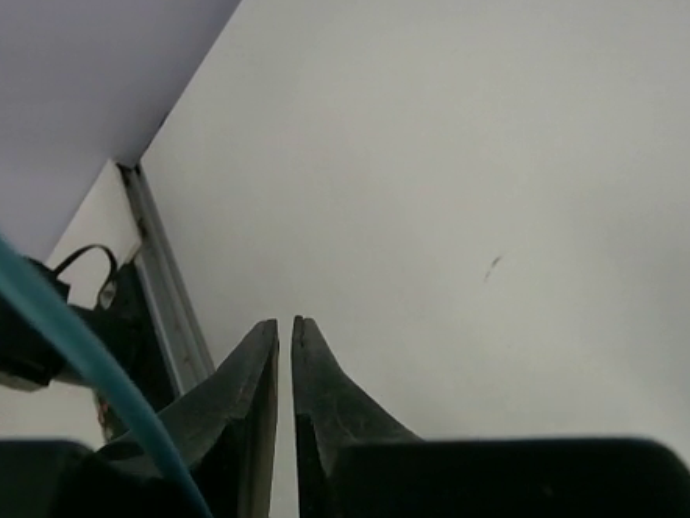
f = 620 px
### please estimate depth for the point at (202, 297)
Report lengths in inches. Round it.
19 in.

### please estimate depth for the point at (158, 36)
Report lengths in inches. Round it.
25 in.

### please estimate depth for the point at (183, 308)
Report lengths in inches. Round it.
19 in.

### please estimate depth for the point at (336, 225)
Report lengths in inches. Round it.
15 in.

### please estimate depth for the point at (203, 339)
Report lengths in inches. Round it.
18 in.

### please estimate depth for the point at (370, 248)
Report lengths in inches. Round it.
14 in.

